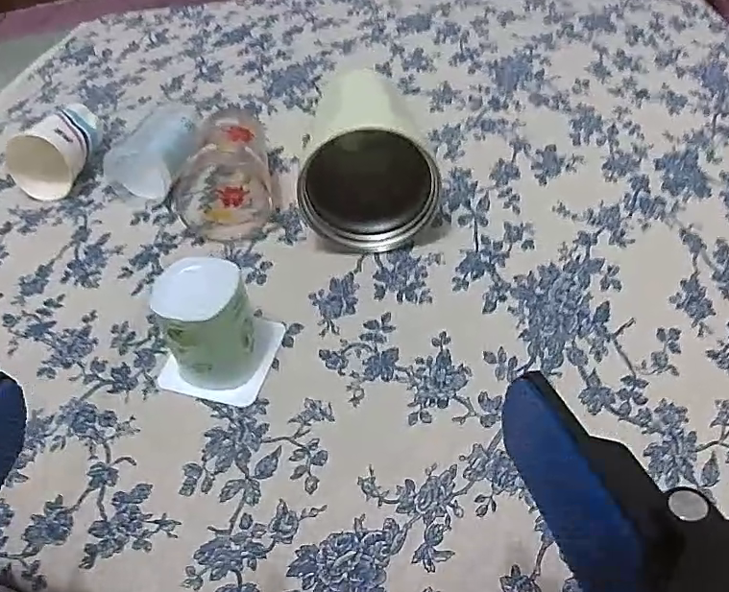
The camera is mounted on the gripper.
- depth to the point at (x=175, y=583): 9.7 inches
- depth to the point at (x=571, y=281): 14.1 inches
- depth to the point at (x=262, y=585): 9.7 inches
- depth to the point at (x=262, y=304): 14.5 inches
